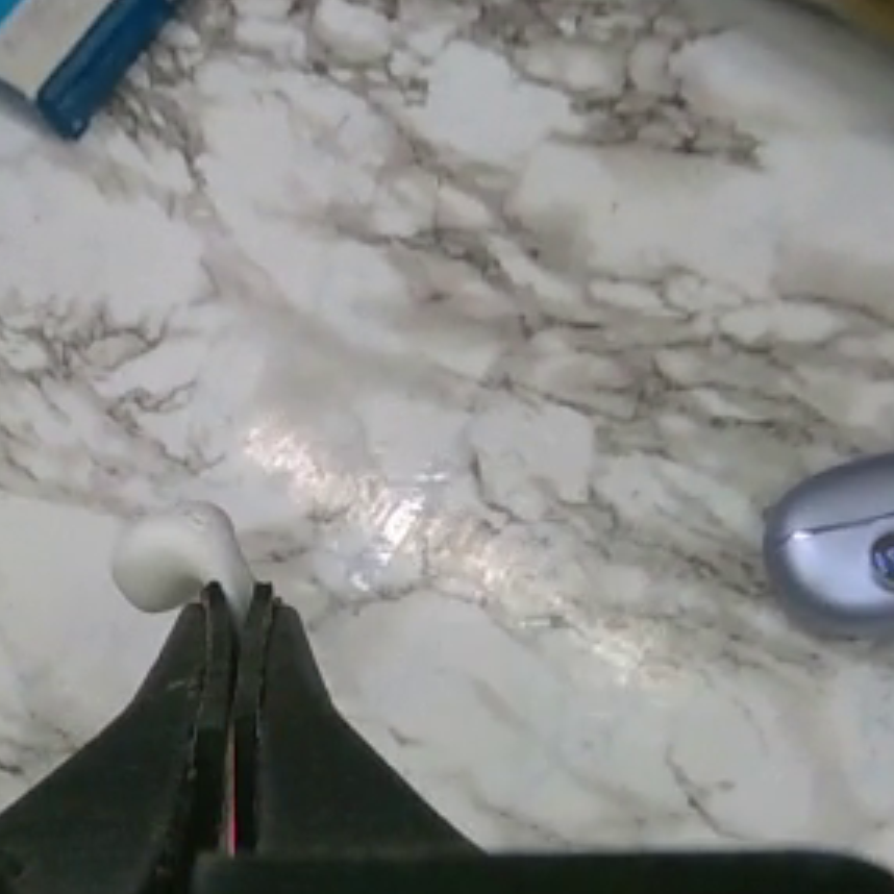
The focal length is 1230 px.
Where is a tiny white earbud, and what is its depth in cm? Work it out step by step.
Pixel: (179, 551)
Edge pixels: (113, 553), (244, 562)
Size in the image = sqrt((244 - 113)^2 + (562 - 553)^2) = 131 px
Physical size ≈ 1.7 cm
Distance from the camera = focal length * physical size / size in the image = 1230 * 1.7 / 131 = 16.0 cm
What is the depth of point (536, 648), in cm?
37.6
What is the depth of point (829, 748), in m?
0.341
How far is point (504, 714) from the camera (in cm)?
37.3
